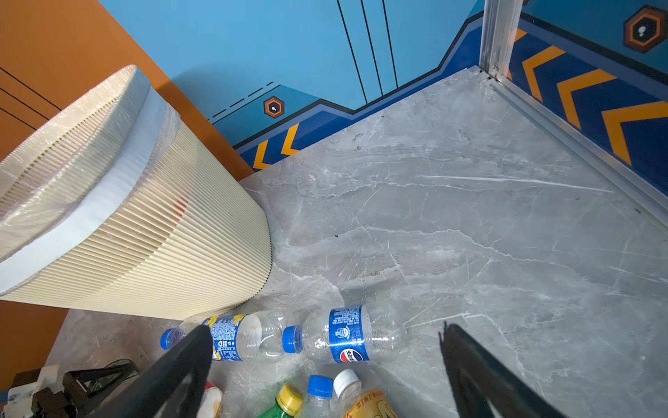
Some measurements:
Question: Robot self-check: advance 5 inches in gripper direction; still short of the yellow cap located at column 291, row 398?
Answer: no

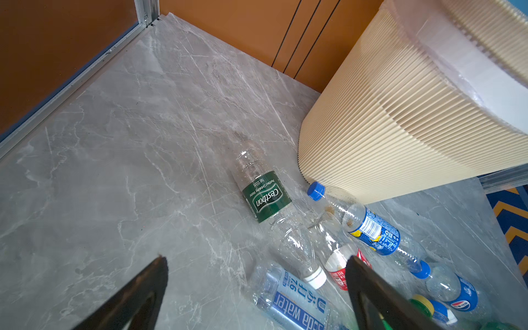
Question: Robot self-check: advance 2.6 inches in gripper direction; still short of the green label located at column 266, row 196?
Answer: yes

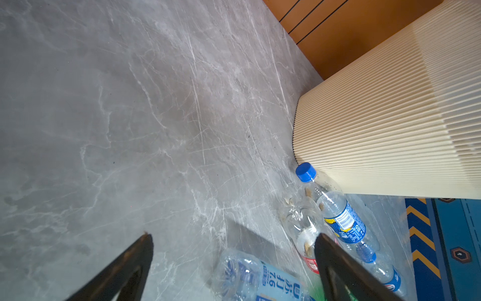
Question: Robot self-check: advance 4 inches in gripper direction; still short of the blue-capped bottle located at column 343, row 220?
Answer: yes

